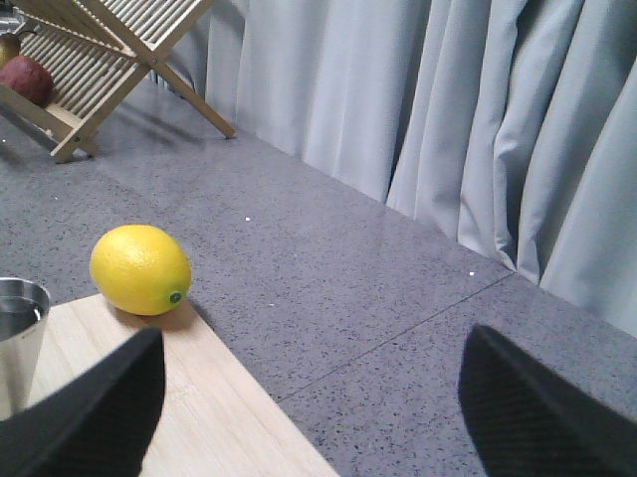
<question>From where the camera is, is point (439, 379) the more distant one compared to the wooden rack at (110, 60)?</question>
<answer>no</answer>
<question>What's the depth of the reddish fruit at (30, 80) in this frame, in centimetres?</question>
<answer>72.0</answer>
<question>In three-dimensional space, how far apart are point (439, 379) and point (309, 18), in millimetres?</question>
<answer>553</answer>
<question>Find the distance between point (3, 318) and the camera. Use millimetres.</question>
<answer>276</answer>
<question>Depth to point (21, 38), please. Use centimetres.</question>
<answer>91.6</answer>
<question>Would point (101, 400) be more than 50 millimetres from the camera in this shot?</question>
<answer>yes</answer>
